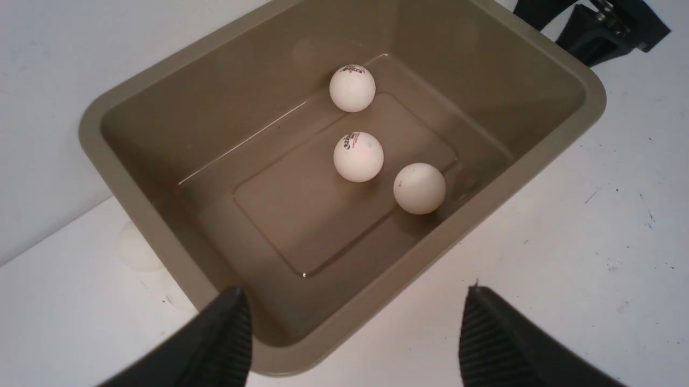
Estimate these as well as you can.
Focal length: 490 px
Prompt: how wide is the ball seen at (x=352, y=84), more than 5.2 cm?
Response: no

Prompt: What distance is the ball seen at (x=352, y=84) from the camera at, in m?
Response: 0.398 m

